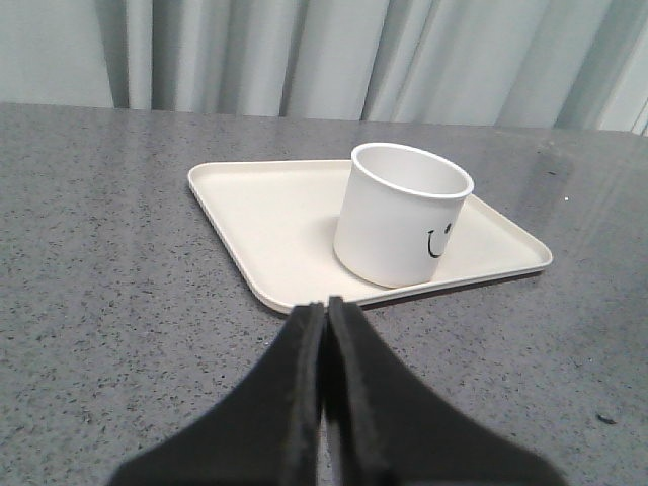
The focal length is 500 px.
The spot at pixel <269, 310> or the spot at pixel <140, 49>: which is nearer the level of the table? the spot at pixel <269, 310>
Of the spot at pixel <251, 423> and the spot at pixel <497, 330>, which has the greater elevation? the spot at pixel <251, 423>
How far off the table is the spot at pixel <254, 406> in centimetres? 15.8 centimetres
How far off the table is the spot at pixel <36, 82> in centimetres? 2.3 centimetres
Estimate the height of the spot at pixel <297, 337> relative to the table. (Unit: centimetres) 15.0 centimetres
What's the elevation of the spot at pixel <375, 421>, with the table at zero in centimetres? 16.4 centimetres
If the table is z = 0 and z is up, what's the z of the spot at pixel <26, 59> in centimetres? 4.7 centimetres
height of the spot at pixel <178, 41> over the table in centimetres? 7.6 centimetres
